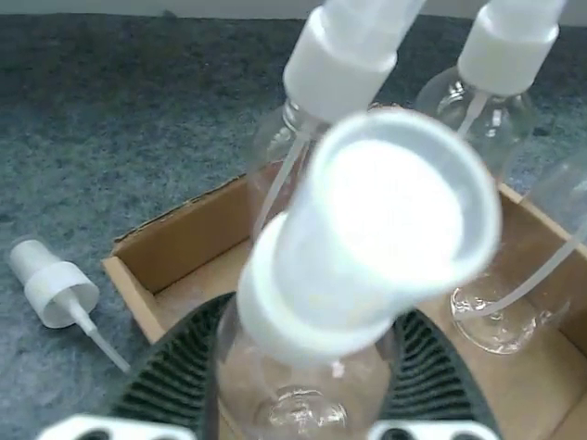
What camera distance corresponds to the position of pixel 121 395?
0.079m

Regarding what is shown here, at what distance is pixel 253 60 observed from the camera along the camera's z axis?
30.1 centimetres

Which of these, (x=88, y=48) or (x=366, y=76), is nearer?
(x=366, y=76)

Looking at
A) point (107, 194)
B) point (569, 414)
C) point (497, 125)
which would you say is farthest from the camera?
point (107, 194)

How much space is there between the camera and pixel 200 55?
0.302m

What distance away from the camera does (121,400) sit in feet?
0.254

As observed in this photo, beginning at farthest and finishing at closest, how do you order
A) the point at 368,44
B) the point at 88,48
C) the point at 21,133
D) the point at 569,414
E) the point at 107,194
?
1. the point at 88,48
2. the point at 21,133
3. the point at 107,194
4. the point at 569,414
5. the point at 368,44

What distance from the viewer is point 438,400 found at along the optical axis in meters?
0.080

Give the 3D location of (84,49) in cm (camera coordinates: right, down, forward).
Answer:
(-14.6, -12.0, 29.8)

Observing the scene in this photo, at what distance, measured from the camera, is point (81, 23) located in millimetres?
316

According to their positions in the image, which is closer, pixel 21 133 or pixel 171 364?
pixel 171 364

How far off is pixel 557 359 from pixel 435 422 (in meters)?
0.146

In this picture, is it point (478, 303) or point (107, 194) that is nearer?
point (478, 303)

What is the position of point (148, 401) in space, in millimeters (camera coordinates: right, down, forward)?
(-27, 34, 80)

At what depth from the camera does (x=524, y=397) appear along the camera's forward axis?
0.174m

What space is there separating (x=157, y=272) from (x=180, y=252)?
0.013 meters

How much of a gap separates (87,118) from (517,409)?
274 mm

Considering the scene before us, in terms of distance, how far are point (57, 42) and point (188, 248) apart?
22.0cm

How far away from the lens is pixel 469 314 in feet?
0.637

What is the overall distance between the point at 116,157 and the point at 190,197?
0.053 metres

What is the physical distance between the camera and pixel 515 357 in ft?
0.605

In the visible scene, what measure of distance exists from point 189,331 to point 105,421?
31 millimetres

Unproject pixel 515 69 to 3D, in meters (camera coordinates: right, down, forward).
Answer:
(0.062, -0.042, 0.115)
